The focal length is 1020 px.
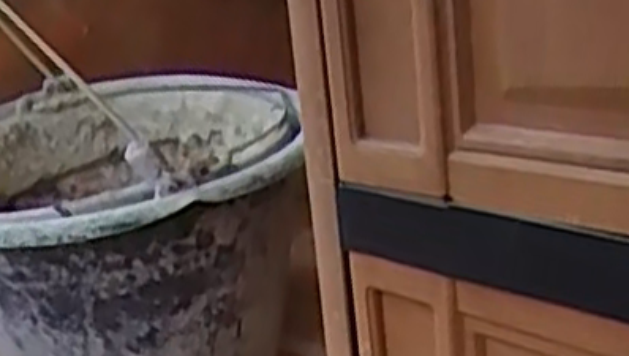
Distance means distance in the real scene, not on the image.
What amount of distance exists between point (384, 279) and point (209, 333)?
0.275 meters

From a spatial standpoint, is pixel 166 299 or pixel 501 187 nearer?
pixel 501 187

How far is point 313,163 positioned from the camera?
0.452m

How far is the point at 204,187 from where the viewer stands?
0.612m

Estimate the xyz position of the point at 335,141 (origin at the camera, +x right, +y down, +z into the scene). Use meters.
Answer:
(0.009, -0.015, 0.427)

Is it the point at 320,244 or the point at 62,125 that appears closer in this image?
the point at 320,244

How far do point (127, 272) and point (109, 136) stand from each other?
217mm

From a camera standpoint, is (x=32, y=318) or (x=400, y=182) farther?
(x=32, y=318)

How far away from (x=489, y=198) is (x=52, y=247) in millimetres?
304

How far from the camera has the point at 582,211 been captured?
13.98 inches

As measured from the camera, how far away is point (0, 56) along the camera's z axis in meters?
0.814

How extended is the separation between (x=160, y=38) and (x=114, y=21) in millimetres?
44

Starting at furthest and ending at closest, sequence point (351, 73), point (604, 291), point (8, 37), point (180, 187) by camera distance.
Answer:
point (8, 37), point (180, 187), point (351, 73), point (604, 291)

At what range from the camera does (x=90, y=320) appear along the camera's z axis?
2.125 ft

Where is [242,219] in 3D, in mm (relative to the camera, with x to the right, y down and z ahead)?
(-46, 27, 659)

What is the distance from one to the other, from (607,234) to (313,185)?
145 mm

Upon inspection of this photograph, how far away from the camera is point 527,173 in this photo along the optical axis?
36.8 centimetres

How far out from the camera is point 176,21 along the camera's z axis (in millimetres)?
932

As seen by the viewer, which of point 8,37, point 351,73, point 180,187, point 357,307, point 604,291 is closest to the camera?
point 604,291

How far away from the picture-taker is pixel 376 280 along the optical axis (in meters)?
0.438

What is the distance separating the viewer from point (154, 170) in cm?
60.6

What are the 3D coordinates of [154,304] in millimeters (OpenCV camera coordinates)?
(-103, 81, 651)

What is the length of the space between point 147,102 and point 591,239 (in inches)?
21.30
